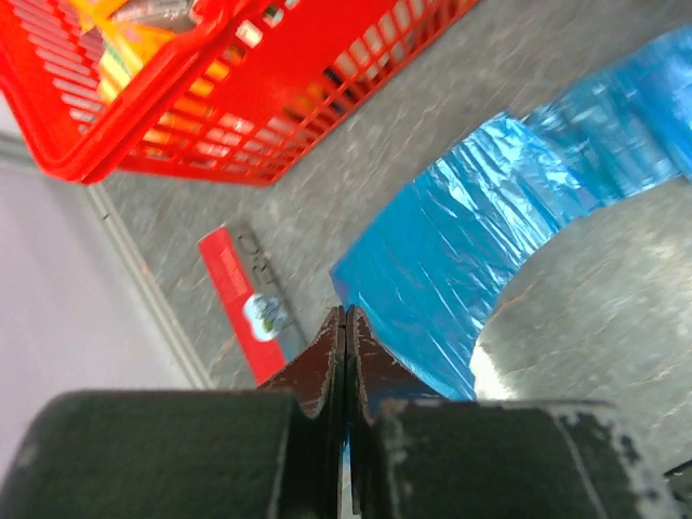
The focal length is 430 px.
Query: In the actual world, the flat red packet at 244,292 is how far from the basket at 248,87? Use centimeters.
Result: 21 cm
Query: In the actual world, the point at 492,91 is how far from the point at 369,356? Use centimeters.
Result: 38 cm
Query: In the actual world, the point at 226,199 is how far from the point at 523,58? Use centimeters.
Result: 35 cm
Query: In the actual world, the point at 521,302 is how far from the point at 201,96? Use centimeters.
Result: 32 cm
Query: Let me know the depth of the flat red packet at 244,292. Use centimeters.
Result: 44 cm
